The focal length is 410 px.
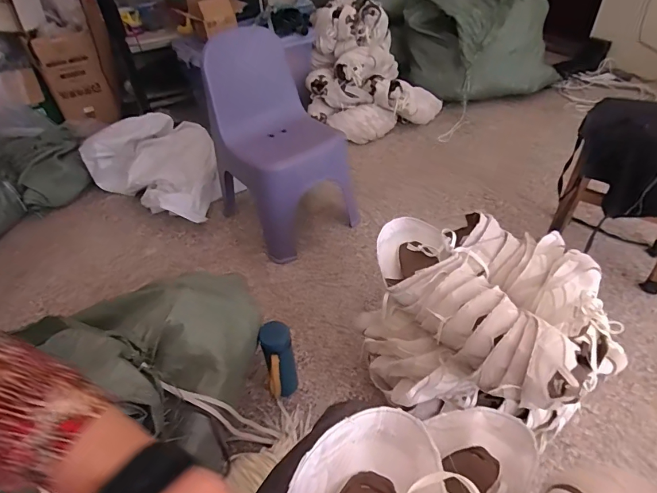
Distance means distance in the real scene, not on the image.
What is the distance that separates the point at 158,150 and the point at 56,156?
30.4 cm

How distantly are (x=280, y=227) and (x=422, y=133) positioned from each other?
903 millimetres

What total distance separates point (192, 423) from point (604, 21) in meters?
2.706

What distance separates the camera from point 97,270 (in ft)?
3.891

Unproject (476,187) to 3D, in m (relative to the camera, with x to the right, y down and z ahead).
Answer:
(0.548, -0.217, 1.499)

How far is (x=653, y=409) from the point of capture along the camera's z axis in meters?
0.882

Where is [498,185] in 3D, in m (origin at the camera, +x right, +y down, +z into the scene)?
(0.629, -0.227, 1.505)

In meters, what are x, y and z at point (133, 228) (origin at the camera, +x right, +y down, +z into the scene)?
(-0.619, -0.057, 1.290)

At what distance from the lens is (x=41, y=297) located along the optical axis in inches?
45.26

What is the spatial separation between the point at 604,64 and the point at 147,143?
7.512ft

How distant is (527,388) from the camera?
0.608 metres

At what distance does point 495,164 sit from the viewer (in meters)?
1.589

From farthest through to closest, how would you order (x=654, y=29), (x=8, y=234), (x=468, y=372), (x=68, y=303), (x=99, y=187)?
(x=654, y=29), (x=99, y=187), (x=8, y=234), (x=68, y=303), (x=468, y=372)

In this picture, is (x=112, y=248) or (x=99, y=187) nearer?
(x=112, y=248)

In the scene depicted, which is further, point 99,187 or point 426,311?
point 99,187

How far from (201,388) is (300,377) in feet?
1.019

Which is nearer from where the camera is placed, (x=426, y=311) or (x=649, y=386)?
(x=426, y=311)

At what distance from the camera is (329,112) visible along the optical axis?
1.694 m

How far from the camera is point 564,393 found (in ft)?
1.913

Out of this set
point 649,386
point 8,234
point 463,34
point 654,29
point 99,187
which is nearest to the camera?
point 649,386

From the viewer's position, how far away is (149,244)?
127.0cm

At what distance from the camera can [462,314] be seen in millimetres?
677

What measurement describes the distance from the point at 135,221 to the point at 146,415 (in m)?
0.890
